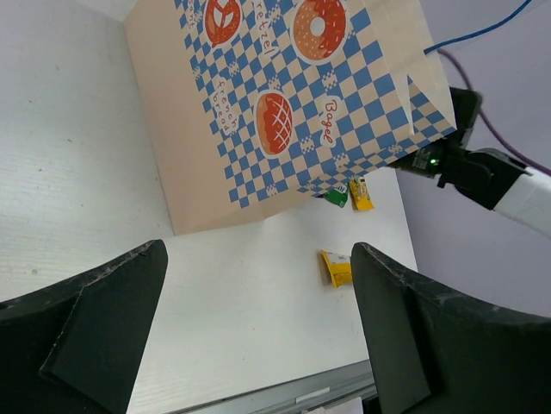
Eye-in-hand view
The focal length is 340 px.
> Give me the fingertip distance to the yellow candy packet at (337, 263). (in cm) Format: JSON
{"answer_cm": 43.5}
